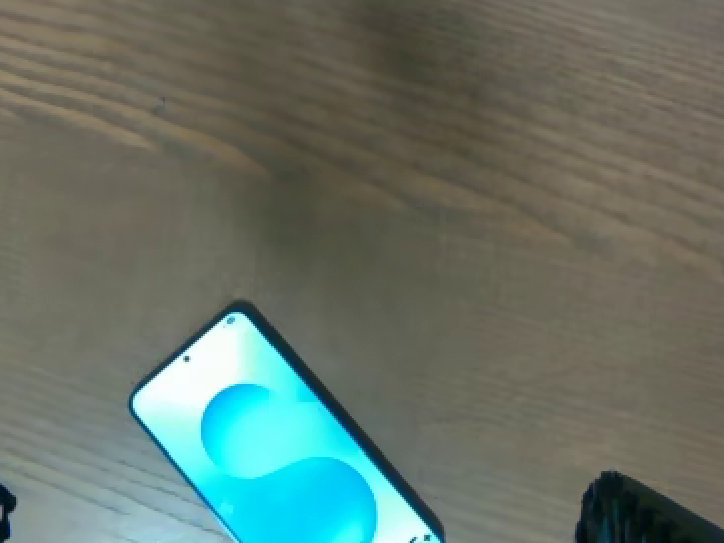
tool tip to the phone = 226 millimeters
